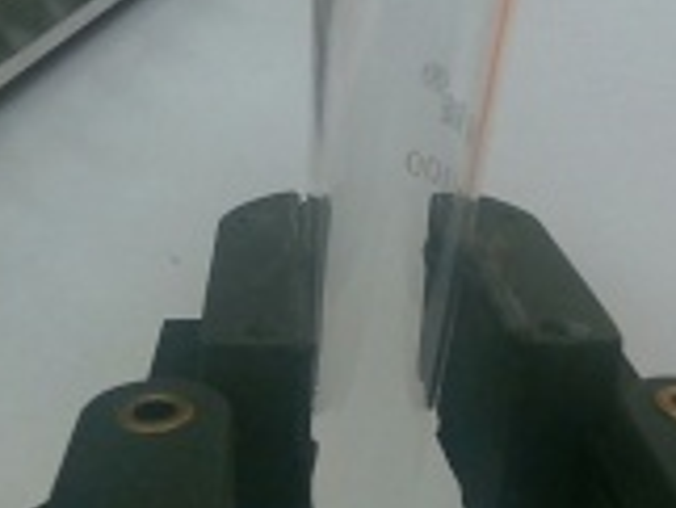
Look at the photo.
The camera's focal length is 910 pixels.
Is the spot at (379,459) located more distant from the camera compared to the spot at (384,14)? Return a boolean.
true
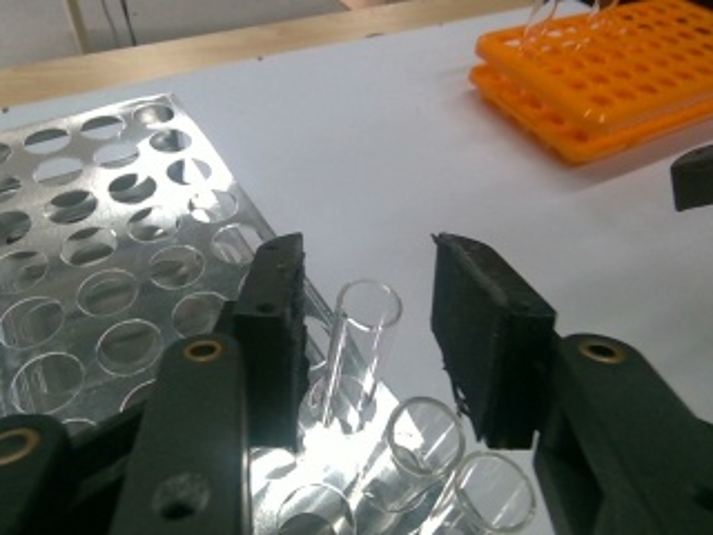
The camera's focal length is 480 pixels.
Is the spot at (3,444) located more distant from the camera compared to the spot at (685,103)? Return a boolean.
false
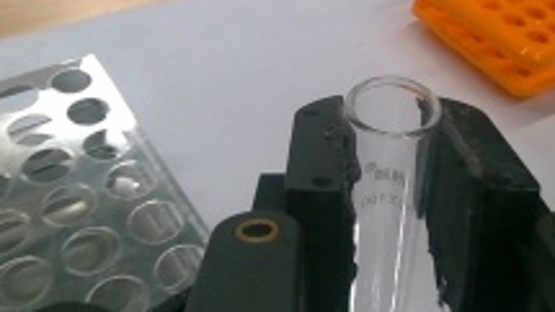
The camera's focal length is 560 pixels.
Is the spot at (349,150) located more distant from the camera compared to the spot at (295,27)? Return a boolean.
false
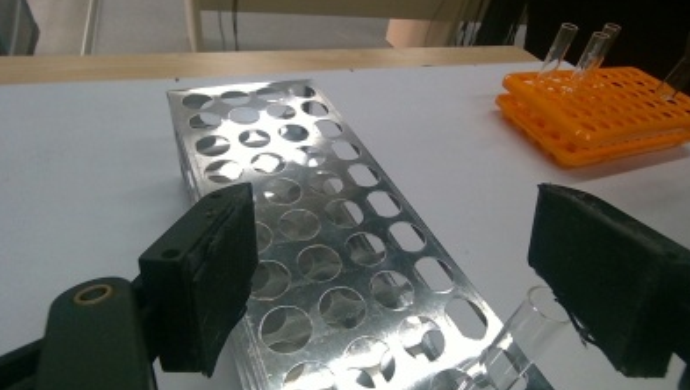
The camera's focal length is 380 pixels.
Is the metal rack located at (334,253) located more distant from the camera compared to the spot at (348,27)? Return a boolean.
false
